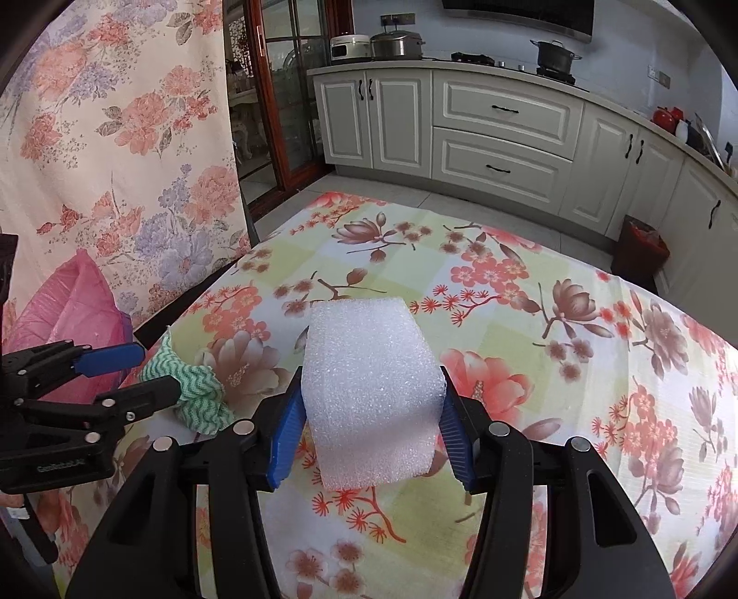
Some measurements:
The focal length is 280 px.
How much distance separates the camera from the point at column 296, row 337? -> 205 mm
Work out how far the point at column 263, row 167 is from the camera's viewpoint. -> 1825 mm
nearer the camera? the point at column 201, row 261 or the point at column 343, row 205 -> the point at column 343, row 205
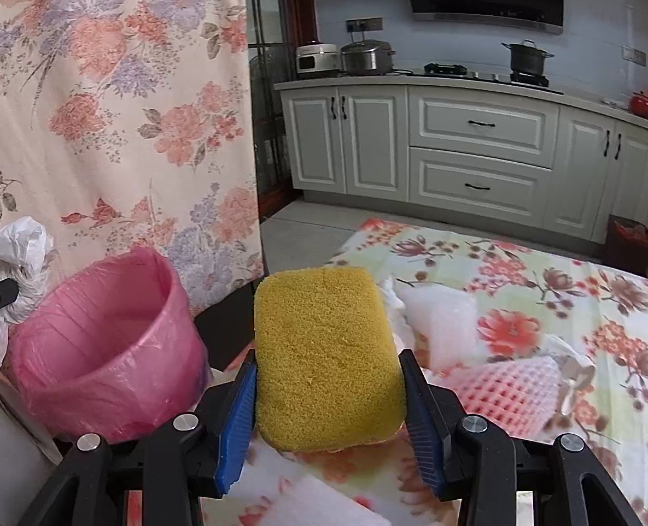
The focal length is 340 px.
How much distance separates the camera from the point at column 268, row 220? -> 2038 mm
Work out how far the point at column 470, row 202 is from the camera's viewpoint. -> 1596 mm
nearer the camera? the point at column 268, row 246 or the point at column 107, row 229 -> the point at column 107, row 229
